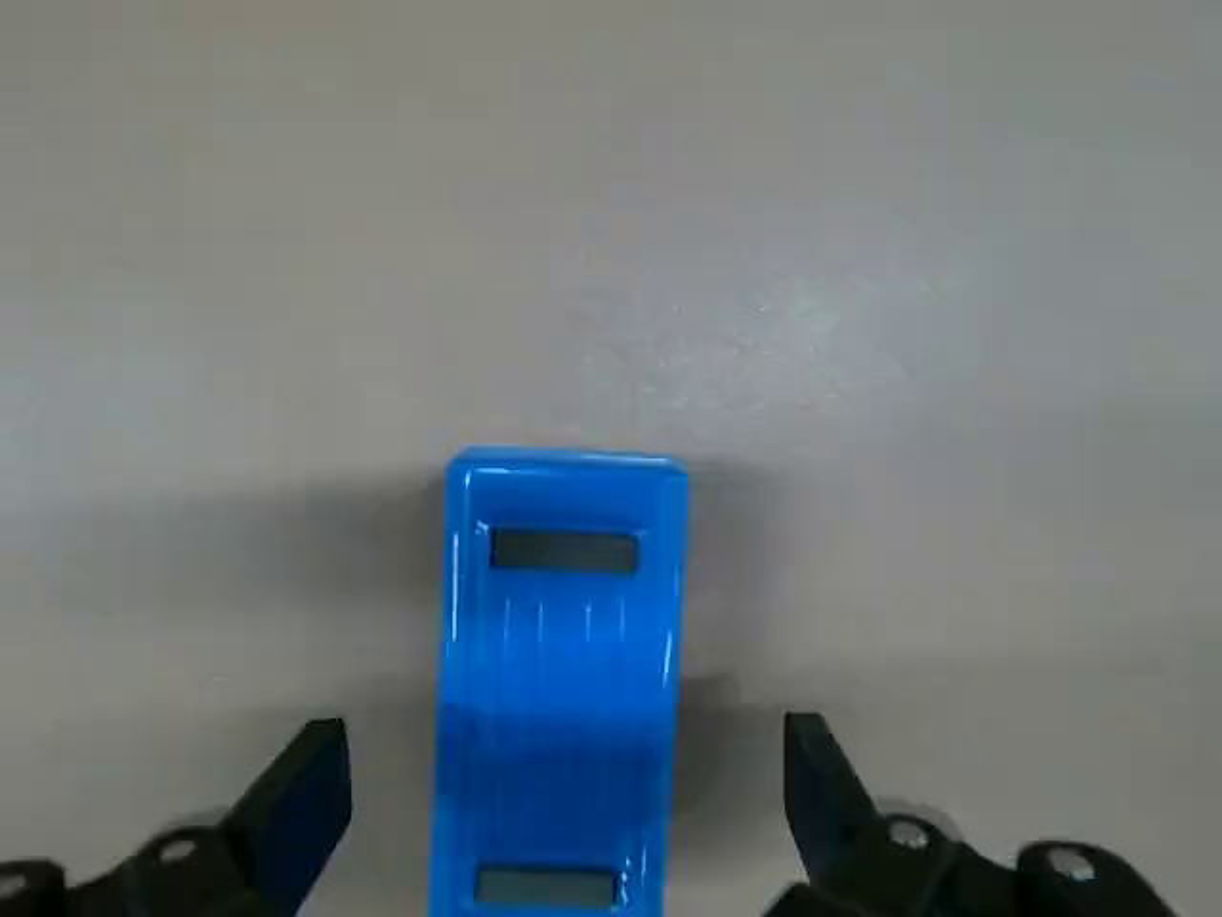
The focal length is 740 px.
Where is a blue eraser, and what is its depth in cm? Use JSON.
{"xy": [566, 543], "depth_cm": 15.0}
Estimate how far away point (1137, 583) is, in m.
0.182
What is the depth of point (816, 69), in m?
0.179
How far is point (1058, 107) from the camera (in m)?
0.178
